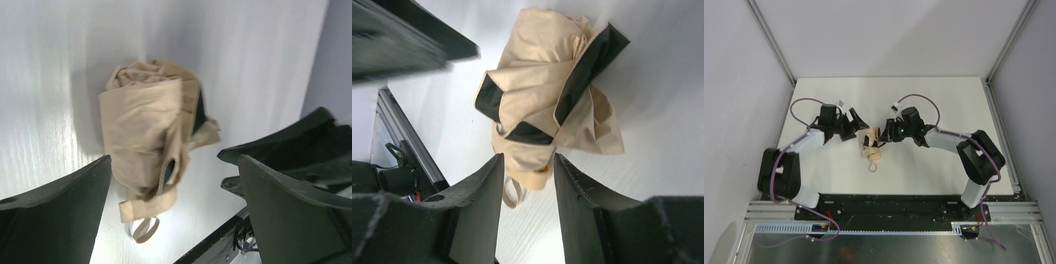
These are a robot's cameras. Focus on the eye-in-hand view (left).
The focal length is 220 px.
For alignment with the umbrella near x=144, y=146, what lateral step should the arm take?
2.5 centimeters to the left, approximately.
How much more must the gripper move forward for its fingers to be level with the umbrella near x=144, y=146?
I'd say 2.3 centimeters.
